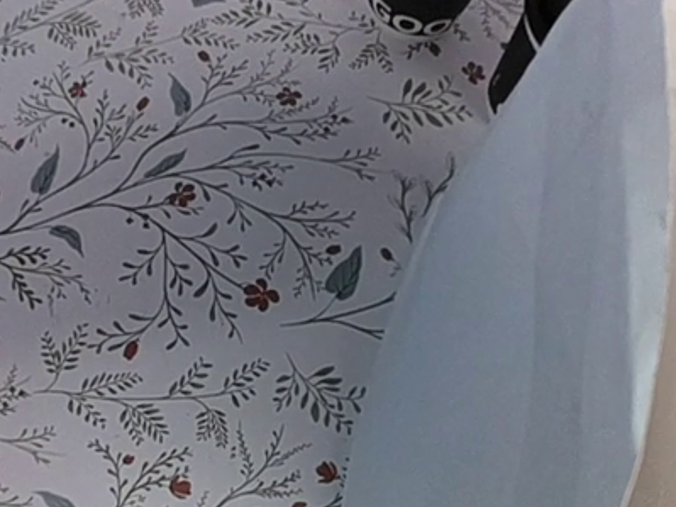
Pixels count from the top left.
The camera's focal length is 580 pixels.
[INFO] pixel (51, 41)-pixel (232, 424) closer to camera: pixel (232, 424)
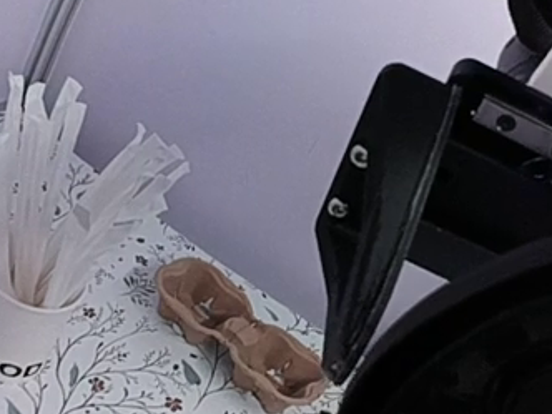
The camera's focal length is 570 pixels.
[INFO] pixel (456, 368)-pixel (403, 137) closer to camera: pixel (456, 368)
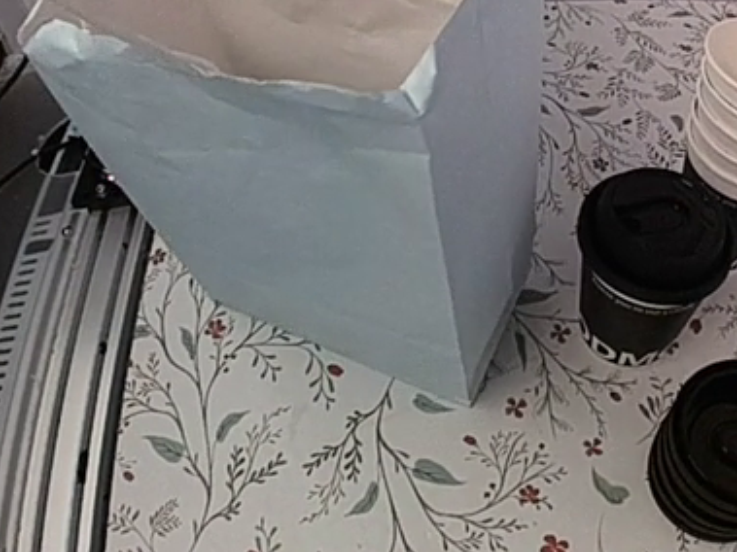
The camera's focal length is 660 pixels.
[INFO] pixel (41, 261)-pixel (53, 115) closer to camera: pixel (41, 261)
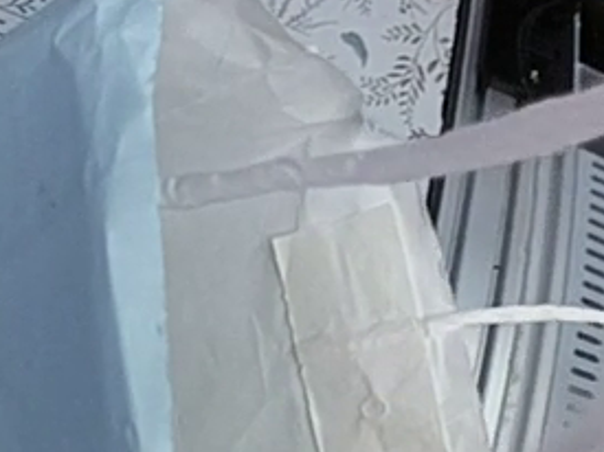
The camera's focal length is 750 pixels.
[INFO] pixel (84, 104)-pixel (345, 251) closer to camera: pixel (84, 104)
